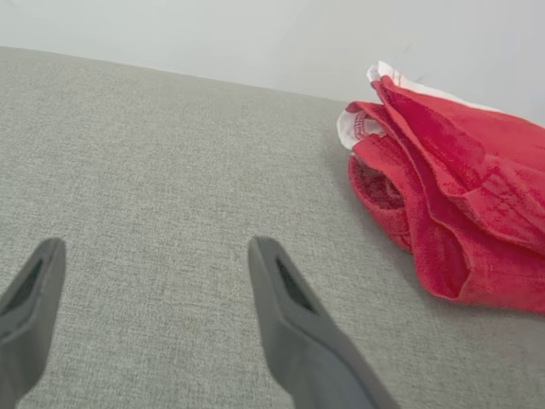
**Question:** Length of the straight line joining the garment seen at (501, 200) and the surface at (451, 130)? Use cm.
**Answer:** Looks like 4.3 cm.

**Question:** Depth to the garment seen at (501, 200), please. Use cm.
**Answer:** Roughly 23.7 cm from the viewpoint.

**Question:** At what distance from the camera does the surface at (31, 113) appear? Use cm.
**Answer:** 29.4 cm.

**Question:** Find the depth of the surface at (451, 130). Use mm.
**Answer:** Its depth is about 258 mm.

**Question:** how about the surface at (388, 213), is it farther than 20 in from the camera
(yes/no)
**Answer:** no

